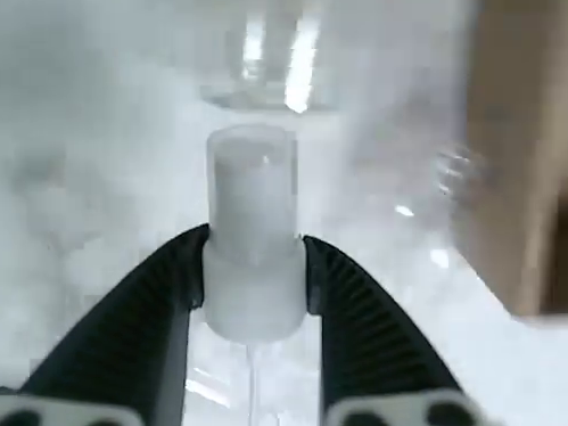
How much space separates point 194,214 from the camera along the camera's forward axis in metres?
0.20

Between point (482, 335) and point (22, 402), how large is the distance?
18.6cm

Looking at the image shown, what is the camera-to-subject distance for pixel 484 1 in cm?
16.8

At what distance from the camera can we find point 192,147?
0.19 meters

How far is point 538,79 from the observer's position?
5.57 inches

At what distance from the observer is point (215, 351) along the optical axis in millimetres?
219

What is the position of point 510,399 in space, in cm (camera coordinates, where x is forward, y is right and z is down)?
(22.9, 9.9, 8.1)

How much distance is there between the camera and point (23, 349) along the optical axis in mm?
214

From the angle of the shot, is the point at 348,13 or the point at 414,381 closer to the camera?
the point at 414,381

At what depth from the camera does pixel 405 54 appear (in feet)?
0.58

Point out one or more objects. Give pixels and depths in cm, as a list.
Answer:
- box wall (545,115): 14.1 cm

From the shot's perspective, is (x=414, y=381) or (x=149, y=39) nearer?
(x=414, y=381)

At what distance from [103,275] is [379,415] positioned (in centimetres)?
15.1

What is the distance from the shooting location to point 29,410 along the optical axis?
0.08m

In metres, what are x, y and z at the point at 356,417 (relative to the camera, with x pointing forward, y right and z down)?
(0.080, 0.011, 0.031)

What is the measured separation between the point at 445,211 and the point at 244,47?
0.10 m
